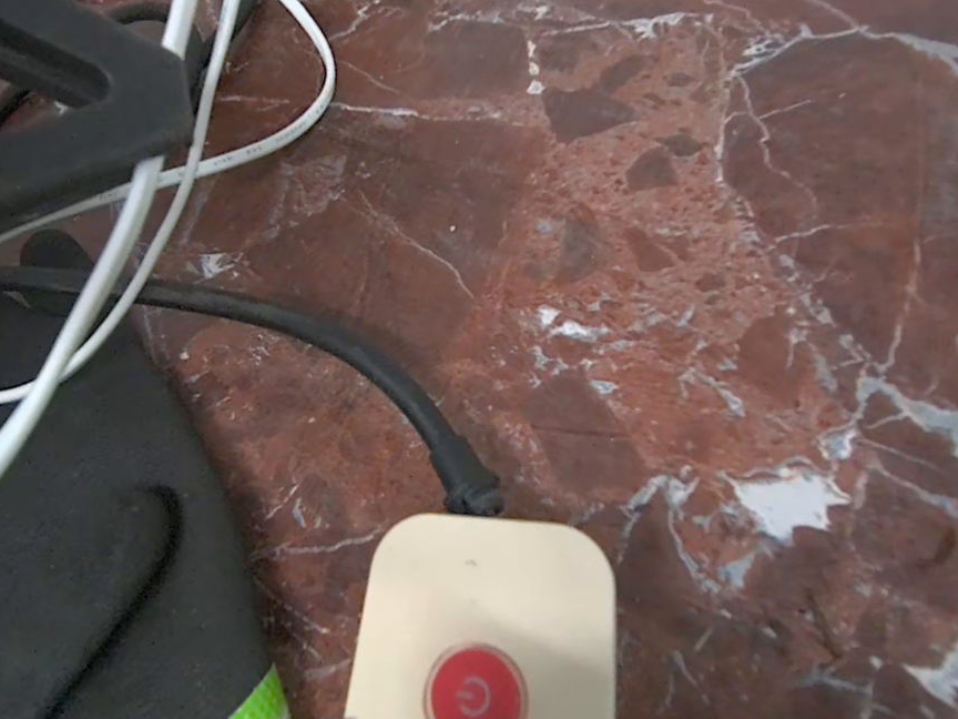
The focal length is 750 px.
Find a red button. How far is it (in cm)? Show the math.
Position in the image: (476, 680)
Endpoints: (425, 706), (523, 683)
Apparent span = sqrt((523 - 425)^2 + (706 - 683)^2) = 101 px
Real span ≈ 1.7 cm
Distance = focal length * real span / apparent span = 750 * 1.7 / 101 = 12.6 cm
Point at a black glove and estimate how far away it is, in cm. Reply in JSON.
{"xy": [69, 639], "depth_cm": 15.9}
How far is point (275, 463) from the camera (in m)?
0.196
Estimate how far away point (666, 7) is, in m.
0.261
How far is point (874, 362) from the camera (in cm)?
17.5
